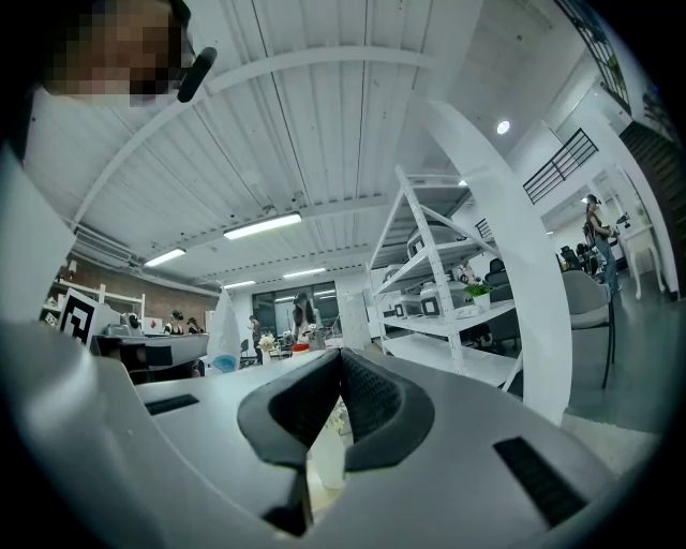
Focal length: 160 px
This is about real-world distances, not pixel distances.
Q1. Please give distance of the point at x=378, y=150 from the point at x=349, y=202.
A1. 0.92 m

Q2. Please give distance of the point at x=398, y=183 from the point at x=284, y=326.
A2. 4.55 m

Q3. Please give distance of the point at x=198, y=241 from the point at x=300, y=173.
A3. 2.27 m

